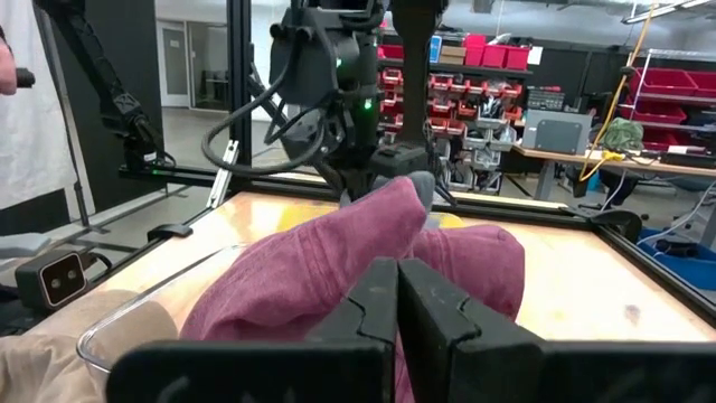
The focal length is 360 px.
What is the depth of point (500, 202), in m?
0.79
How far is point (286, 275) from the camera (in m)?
0.18
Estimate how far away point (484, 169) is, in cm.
213.8
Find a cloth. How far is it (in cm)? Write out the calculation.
Pixel: (36, 161)
Endpoints: (38, 28), (38, 196)
Size in pixels = 196 - 28 = 168 px
Real size ≈ 90.3 cm
Depth = focal length * real size / size in pixels = 360 * 90.3 / 168 = 193.5 cm
